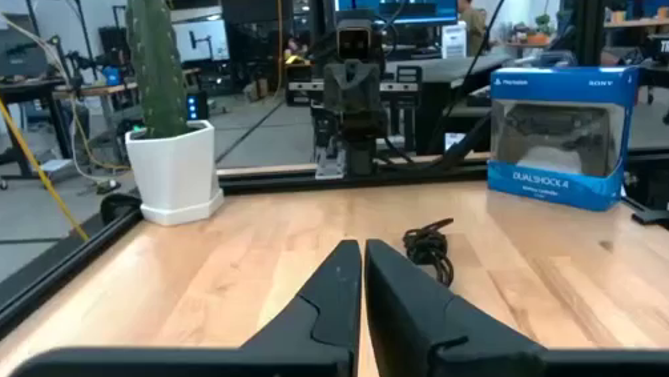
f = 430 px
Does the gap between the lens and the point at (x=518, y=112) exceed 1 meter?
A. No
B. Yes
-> A. No
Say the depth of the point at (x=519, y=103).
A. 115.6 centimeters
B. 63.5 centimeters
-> B. 63.5 centimeters
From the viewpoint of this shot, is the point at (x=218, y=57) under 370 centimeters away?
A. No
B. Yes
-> A. No
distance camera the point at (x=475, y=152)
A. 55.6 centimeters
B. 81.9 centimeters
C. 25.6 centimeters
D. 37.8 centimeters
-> B. 81.9 centimeters
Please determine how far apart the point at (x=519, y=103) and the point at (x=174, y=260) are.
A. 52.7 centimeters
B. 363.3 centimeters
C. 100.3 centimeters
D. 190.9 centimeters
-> A. 52.7 centimeters
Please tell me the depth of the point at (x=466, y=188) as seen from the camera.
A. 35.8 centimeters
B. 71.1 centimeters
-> B. 71.1 centimeters
